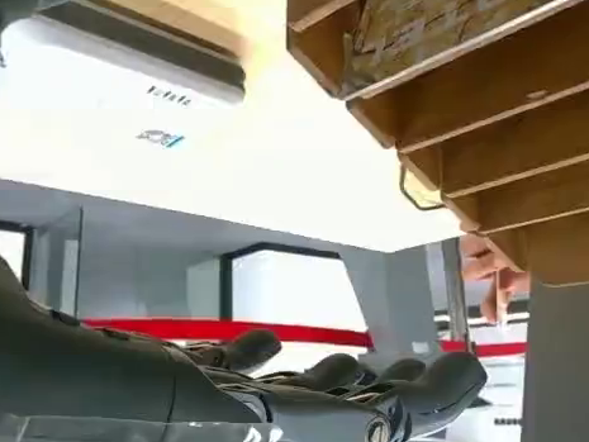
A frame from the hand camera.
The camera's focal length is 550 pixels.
The surface at (120, 100) farther than the surface at (549, 61) by? Tell me briefly.
=> Approximately 0.149 m.
The surface at (160, 65) farther than the surface at (523, 131) by? Tell me briefly.
=> Approximately 0.099 m.
I'd like the distance from the camera to the surface at (537, 438). Tell me briefly.
=> Maybe 0.247 m.
Check whether the surface at (579, 381) lies at a greater depth than the surface at (440, 171).
=> Yes
